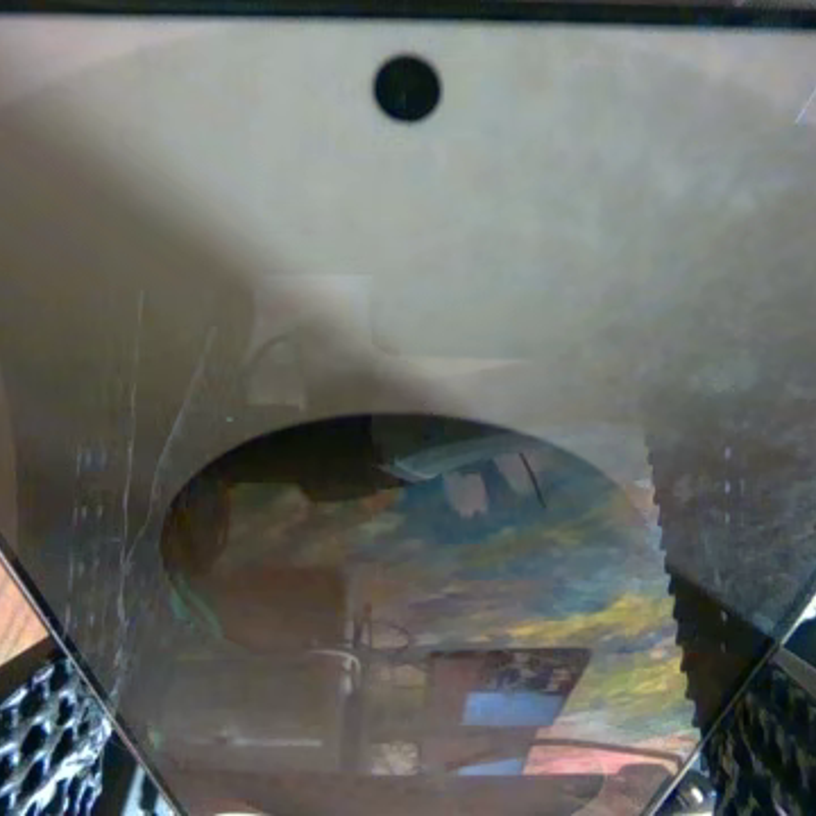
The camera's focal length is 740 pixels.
gripper-frame vertical shift to the phone at column 420, row 329:
5.3 cm up.
